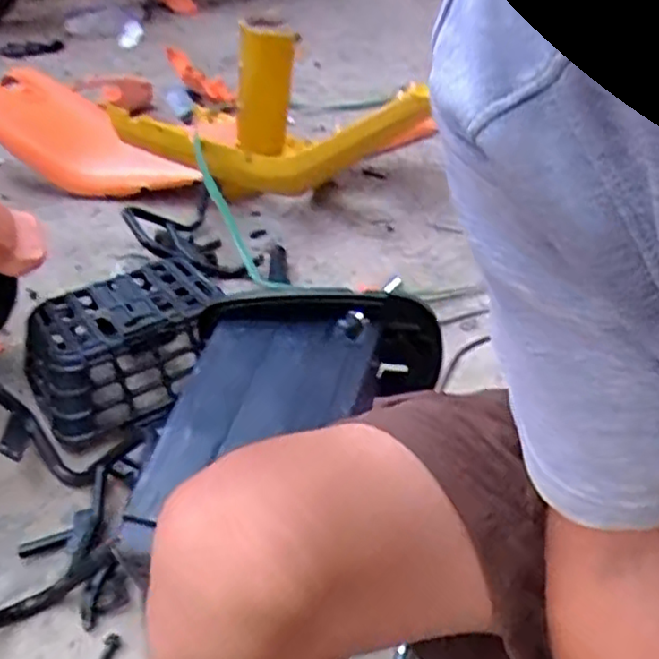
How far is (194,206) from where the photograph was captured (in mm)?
1493

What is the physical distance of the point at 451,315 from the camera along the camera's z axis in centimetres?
116.4

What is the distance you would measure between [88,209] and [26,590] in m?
1.051

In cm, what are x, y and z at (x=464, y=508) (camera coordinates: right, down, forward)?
(7.2, 9.5, 36.3)

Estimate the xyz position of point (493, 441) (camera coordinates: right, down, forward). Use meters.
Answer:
(0.093, 0.063, 0.385)

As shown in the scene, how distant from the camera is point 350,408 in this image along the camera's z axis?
74.7 cm

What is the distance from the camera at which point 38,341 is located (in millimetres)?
1045

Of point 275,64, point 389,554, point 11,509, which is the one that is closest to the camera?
point 389,554

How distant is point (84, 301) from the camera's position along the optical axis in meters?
1.069

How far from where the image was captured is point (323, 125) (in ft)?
6.048

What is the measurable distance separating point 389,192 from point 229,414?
93.6 cm

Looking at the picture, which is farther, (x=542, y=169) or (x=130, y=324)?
(x=130, y=324)

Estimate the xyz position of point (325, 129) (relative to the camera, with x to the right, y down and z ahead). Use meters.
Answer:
(-0.011, -0.539, 1.839)

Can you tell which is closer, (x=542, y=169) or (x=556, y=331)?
(x=542, y=169)

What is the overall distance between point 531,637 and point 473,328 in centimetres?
78.2

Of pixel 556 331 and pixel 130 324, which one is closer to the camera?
pixel 556 331

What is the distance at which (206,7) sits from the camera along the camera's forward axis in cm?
263.9

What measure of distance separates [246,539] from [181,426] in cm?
42.8

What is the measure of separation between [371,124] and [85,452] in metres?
0.956

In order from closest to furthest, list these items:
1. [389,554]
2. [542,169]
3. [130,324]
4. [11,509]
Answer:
[542,169], [389,554], [11,509], [130,324]

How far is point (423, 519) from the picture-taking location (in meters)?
0.352

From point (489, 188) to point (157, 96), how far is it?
1997mm

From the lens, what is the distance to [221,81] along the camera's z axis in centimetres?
213.0
